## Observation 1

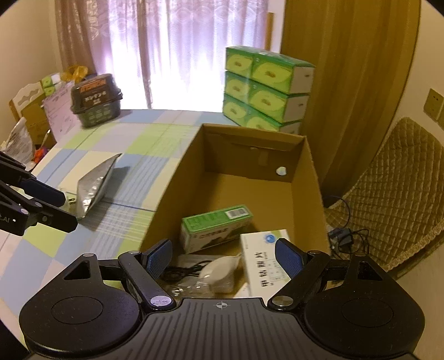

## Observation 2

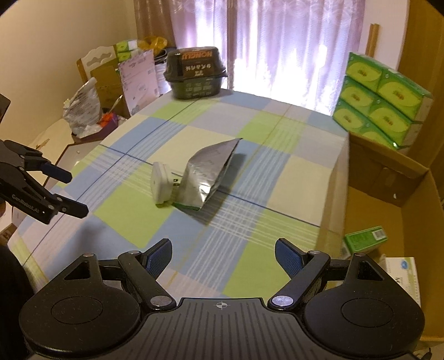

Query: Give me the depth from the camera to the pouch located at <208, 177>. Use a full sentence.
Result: The estimated depth of the pouch located at <208, 177> from the camera is 35.8cm.
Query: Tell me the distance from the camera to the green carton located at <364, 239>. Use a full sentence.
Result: The range from the camera to the green carton located at <364, 239> is 24.0cm.
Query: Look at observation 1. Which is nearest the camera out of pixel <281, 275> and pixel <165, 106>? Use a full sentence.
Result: Of pixel <281, 275> and pixel <165, 106>, the one in front from the camera's view is pixel <281, 275>.
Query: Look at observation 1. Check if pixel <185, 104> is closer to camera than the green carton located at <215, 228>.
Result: no
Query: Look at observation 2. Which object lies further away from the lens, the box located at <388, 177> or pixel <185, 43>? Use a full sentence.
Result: Comparing the box located at <388, 177> with pixel <185, 43>, the object at greater depth is pixel <185, 43>.
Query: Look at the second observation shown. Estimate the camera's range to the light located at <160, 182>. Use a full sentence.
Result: Along the camera's viewing axis, the light located at <160, 182> is 34.3cm out.
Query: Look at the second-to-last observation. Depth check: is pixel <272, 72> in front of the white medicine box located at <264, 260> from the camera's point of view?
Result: no
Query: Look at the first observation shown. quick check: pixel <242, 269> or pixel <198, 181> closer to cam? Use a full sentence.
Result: In the comparison between pixel <242, 269> and pixel <198, 181>, the closer to the camera is pixel <242, 269>.
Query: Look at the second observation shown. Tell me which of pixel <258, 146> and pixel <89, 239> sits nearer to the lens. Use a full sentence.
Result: Looking at pixel <258, 146> and pixel <89, 239>, what sits nearer the lens is pixel <89, 239>.
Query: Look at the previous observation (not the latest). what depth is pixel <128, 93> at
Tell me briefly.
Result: From the lens, pixel <128, 93> is about 150.0cm away.
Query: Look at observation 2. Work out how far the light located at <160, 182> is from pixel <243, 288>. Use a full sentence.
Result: The segment joining the light located at <160, 182> and pixel <243, 288> has a length of 21.7cm.
